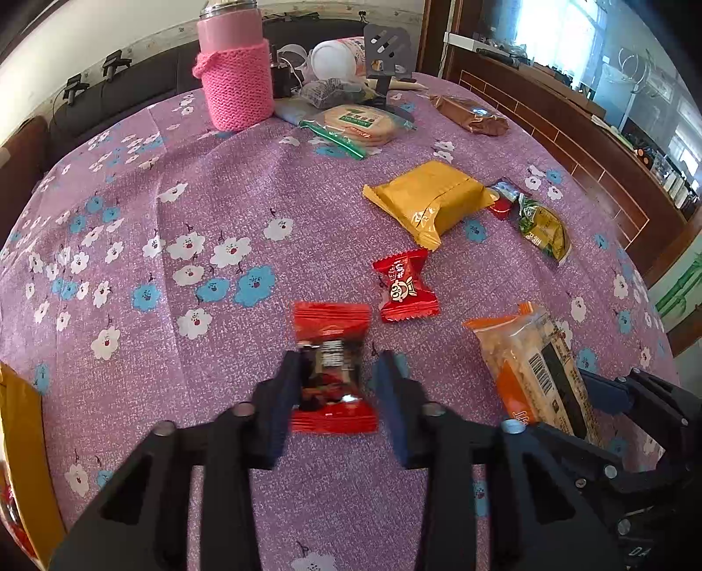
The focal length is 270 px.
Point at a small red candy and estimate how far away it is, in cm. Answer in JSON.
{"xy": [408, 298], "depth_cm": 13.5}
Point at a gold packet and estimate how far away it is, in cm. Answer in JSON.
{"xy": [430, 199], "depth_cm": 15.6}
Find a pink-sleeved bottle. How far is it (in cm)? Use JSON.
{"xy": [232, 66], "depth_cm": 18.5}
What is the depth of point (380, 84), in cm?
26.6
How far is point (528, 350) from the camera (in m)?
0.10
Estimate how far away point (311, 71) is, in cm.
32.9
